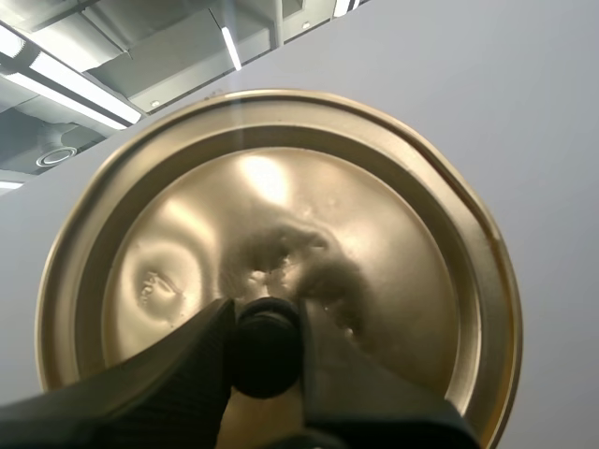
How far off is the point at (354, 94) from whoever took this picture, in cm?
33.5 cm
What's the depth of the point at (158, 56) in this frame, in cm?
253.5 cm
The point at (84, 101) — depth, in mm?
2253 mm
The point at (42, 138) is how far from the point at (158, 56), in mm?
1280 mm
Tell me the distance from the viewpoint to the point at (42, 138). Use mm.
2937 mm
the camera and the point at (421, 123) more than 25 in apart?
No
